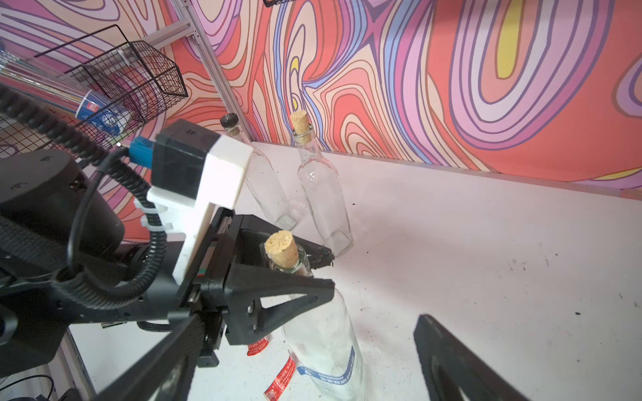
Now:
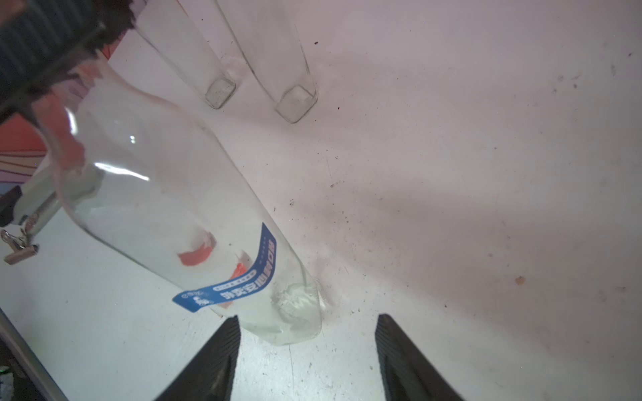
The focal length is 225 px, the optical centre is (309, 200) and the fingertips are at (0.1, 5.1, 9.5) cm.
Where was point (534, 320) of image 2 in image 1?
out of view
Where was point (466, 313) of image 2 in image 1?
out of view
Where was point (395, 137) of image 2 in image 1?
[406, 281]
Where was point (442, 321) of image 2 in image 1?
out of view
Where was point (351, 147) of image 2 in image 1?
[376, 283]
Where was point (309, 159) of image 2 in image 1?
[345, 286]
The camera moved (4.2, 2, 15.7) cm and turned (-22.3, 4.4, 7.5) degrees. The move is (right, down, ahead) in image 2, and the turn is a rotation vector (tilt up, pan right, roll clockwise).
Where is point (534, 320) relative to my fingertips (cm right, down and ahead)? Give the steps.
Same point in image 1: out of view, so can't triangulate
Estimated depth ≈ 18.5 cm
Right of the camera ≈ 18.5 cm
Down from the camera ≈ 9.2 cm
Offset = (right, down, depth) − fingertips = (18.5, 9.2, 18.5) − (0.1, 5.1, 9.5) = (18.4, 4.1, 9.0) cm
Would closing now pinch that exact spot? no
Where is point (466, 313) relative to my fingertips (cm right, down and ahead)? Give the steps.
Same point in image 1: out of view, so can't triangulate
Estimated depth ≈ 19.9 cm
Right of the camera ≈ 13.9 cm
Down from the camera ≈ 9.4 cm
Offset = (right, down, depth) − fingertips = (13.9, 9.4, 19.9) − (0.1, 5.1, 9.5) = (13.8, 4.3, 10.4) cm
Would closing now pinch that exact spot? no
